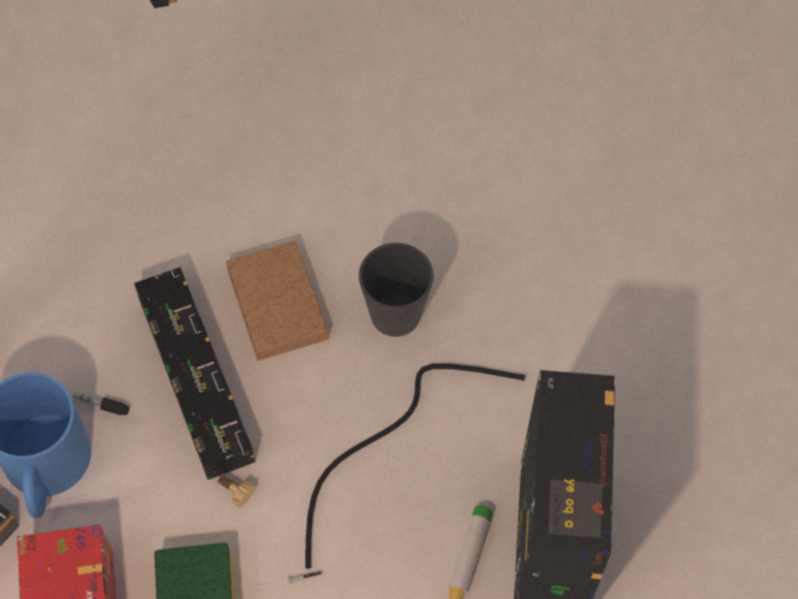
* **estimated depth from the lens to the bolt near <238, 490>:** 1.45 m
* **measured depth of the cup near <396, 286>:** 1.56 m
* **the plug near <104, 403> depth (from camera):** 1.50 m
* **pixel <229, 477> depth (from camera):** 1.48 m
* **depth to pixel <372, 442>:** 1.49 m
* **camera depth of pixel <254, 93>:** 1.67 m
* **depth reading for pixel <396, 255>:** 1.51 m
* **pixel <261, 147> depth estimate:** 1.64 m
